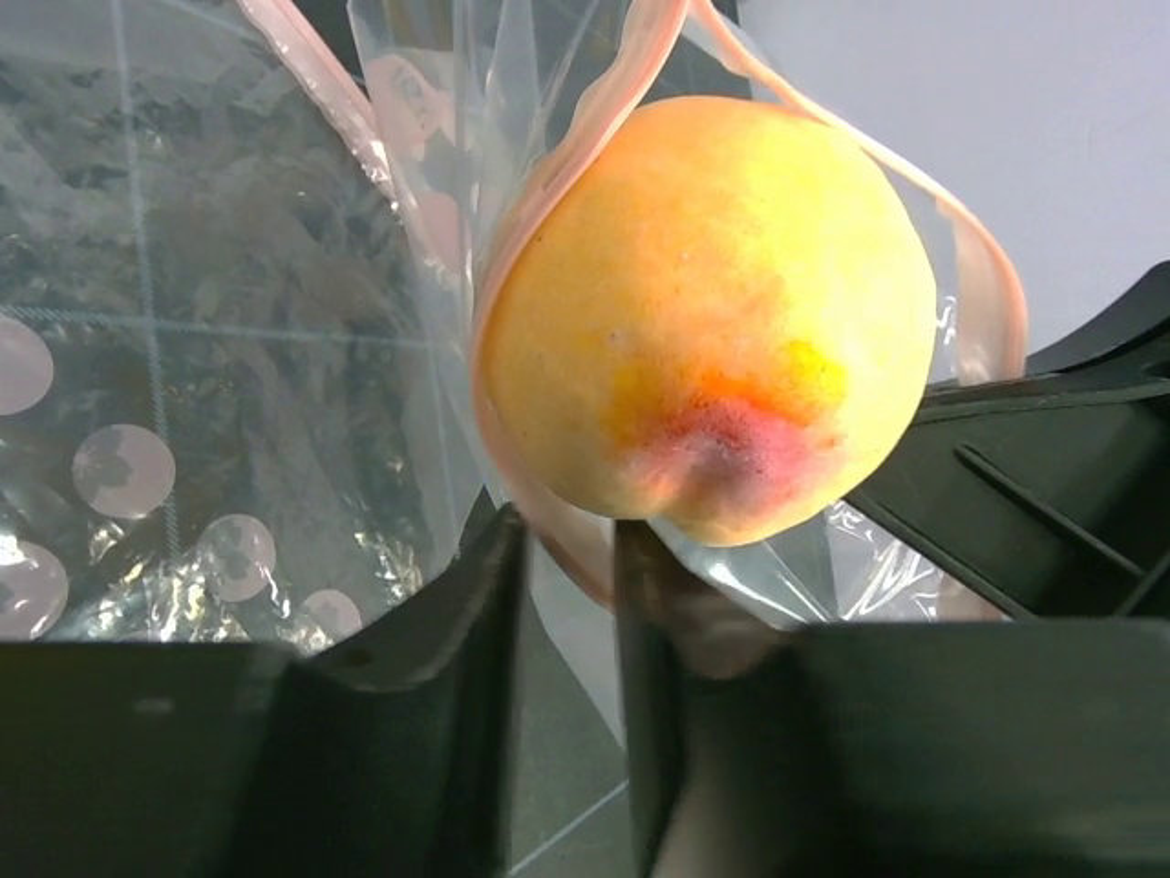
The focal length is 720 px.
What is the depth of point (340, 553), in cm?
24.7
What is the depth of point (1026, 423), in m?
0.156
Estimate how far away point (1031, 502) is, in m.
0.155
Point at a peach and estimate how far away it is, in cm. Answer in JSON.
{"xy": [708, 339], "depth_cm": 10.6}
